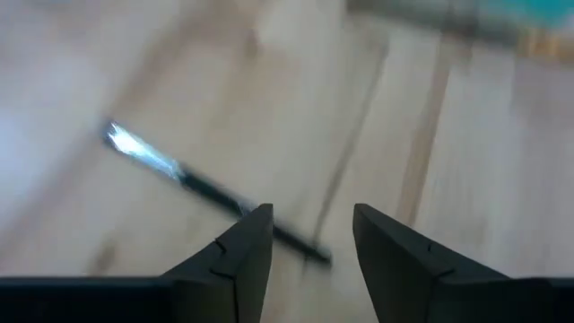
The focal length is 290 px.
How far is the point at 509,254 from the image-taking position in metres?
0.147

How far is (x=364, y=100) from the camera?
0.178 metres

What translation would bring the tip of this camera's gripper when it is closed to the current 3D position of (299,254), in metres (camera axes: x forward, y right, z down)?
(0.027, -0.006, 0.023)

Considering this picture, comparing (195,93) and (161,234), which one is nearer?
(161,234)

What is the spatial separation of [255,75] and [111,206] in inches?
4.15

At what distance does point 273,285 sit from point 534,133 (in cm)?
18.7

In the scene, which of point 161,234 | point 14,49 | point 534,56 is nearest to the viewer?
point 161,234

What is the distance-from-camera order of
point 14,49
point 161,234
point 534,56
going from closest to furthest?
point 161,234
point 14,49
point 534,56

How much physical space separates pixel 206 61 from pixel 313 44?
71 mm

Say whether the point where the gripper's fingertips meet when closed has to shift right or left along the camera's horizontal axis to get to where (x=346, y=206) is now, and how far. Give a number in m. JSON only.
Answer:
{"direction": "right", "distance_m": 0.019}

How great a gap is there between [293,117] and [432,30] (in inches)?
5.23

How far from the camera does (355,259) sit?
13.8 centimetres

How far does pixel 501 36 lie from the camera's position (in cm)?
21.8

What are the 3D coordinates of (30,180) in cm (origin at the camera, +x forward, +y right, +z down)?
(13.7, -12.3, 0.8)

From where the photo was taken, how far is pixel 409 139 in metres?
0.170

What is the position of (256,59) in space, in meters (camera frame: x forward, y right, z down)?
(0.182, -0.020, -0.066)

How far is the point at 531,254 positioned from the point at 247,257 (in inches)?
6.27

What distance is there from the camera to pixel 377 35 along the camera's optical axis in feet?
0.667

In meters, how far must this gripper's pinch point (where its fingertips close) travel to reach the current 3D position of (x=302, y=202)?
0.037

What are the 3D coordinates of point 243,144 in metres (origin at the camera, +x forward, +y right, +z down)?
(0.157, -0.025, -0.010)

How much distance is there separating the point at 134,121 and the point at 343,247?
5.00 inches

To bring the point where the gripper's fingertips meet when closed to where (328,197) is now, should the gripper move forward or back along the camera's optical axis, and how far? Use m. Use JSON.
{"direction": "forward", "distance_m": 0.040}

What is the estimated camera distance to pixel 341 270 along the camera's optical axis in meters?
0.135

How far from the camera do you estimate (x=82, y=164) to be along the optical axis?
5.61 inches

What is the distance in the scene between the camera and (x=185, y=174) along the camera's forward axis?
5.76 inches

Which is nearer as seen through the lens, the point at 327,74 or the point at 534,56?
the point at 327,74
